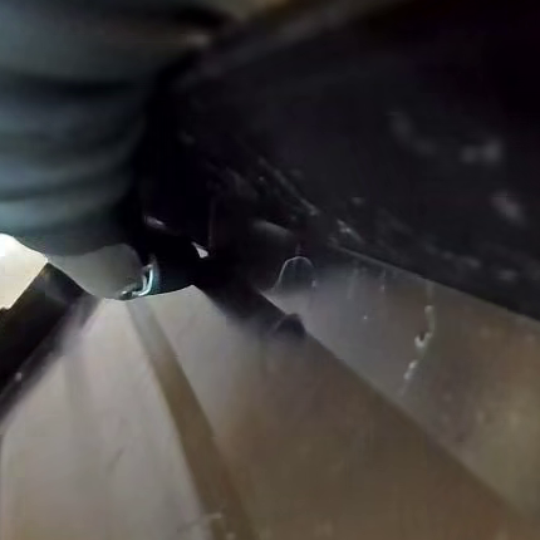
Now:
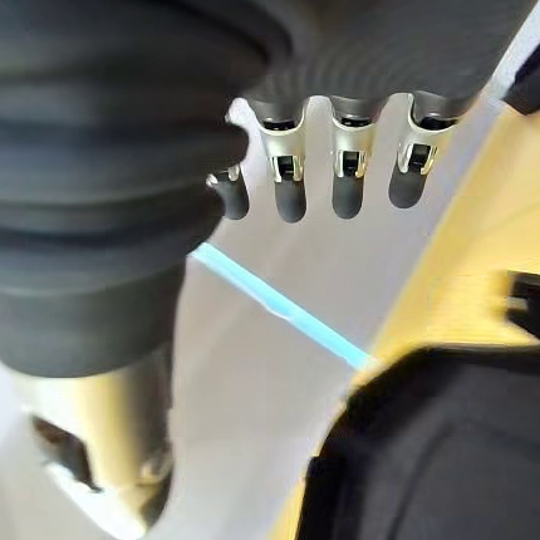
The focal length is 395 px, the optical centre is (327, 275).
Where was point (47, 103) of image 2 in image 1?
moved
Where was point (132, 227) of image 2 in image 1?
on the gripper
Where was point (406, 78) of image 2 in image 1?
moved
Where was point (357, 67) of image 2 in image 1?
moved
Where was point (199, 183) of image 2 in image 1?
on the gripper
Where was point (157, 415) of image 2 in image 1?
on the gripper
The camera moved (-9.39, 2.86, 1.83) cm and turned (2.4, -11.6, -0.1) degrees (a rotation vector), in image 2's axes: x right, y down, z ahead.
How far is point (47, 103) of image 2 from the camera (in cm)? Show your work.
Same point in image 1: it moved, so can't triangulate
Depth by eye ≈ 4.6 cm
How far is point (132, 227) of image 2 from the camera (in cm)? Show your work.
Same point in image 1: it moves with the camera, so can't triangulate
Depth by eye ≈ 6.1 cm
